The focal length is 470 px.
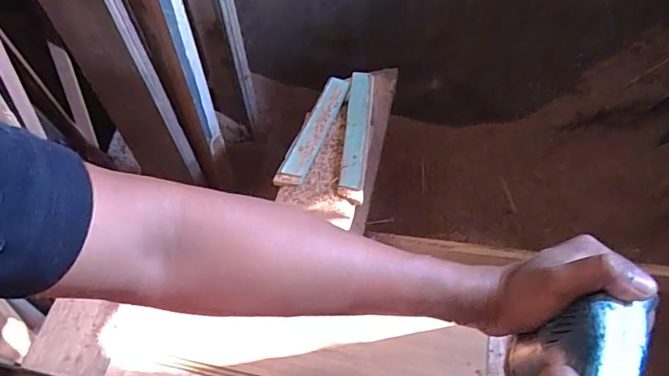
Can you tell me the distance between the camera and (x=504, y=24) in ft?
4.855

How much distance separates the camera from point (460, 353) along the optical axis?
533 millimetres

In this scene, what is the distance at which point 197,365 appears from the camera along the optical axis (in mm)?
533

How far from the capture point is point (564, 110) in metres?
1.630

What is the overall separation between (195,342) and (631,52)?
1491mm

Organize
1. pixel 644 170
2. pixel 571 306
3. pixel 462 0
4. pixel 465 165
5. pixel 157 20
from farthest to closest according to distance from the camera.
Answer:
pixel 465 165, pixel 644 170, pixel 462 0, pixel 157 20, pixel 571 306

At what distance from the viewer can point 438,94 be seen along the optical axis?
1697mm

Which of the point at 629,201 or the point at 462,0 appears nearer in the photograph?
the point at 462,0

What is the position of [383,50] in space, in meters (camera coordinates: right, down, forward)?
(0.157, -0.442, 1.530)

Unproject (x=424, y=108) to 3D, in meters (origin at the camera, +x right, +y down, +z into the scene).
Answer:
(0.330, -0.292, 1.739)

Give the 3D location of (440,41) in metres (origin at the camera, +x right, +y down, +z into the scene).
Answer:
(0.340, -0.471, 1.530)

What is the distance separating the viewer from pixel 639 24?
136.6 cm

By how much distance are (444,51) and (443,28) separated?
0.089m

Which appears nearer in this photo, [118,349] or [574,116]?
[118,349]

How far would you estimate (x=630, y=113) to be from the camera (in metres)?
1.515

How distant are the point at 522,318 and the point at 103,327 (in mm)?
459

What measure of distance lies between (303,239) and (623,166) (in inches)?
63.60

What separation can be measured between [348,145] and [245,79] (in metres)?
0.547

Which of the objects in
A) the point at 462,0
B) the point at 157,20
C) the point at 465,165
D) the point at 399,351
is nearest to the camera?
the point at 399,351

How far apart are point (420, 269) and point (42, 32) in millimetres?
1184

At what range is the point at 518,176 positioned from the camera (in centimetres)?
179.2

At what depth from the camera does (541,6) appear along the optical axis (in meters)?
1.404
